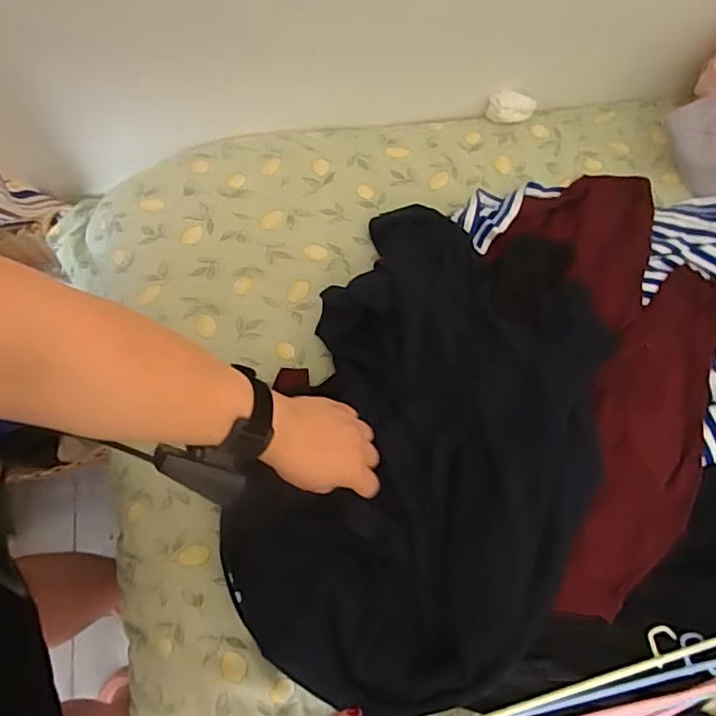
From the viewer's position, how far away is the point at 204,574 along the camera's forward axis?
1.790ft

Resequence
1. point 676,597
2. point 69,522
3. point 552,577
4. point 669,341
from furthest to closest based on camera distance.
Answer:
point 69,522 → point 669,341 → point 676,597 → point 552,577

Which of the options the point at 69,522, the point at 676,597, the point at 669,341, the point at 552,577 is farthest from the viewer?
the point at 69,522

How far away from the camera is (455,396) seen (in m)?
0.541

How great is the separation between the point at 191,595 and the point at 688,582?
0.484 m

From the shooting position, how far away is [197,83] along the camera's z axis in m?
0.584

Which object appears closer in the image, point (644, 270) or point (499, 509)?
point (499, 509)

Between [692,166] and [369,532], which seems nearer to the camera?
[369,532]

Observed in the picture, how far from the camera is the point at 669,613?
54.0 centimetres

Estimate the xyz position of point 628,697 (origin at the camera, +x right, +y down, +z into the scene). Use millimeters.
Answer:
(246, 310, 519)

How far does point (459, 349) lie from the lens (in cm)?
55.2

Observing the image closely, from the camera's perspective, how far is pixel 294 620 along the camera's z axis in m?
0.490

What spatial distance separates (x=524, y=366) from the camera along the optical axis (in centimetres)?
55.1

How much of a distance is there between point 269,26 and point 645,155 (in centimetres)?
48.9

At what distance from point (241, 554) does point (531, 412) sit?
0.303m

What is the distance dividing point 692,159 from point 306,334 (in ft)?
1.566

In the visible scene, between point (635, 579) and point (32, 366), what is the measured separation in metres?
0.536

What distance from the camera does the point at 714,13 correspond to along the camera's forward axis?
571mm

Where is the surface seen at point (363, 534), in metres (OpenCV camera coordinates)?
(0.004, 0.158, 0.501)

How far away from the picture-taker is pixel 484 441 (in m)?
0.525

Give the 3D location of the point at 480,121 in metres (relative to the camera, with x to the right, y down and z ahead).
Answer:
(0.161, -0.312, 0.730)

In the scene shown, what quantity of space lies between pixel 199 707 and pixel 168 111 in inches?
24.27

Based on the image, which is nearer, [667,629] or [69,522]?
[667,629]
